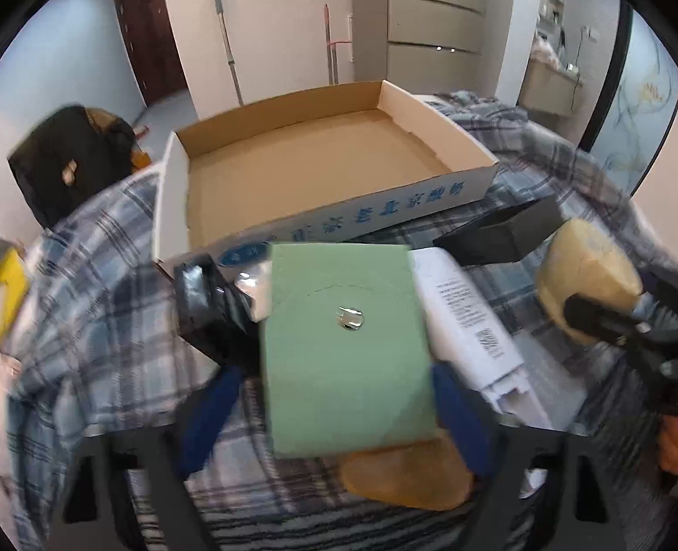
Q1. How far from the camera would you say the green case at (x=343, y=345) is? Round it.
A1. 0.11 meters.

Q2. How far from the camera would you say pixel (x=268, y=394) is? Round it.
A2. 0.09 meters.

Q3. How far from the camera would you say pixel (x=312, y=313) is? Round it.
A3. 0.11 meters.

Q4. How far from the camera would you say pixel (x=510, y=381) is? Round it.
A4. 0.10 meters.

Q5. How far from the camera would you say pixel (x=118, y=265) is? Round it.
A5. 0.17 meters.

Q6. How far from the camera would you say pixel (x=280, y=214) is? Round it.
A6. 0.19 meters.

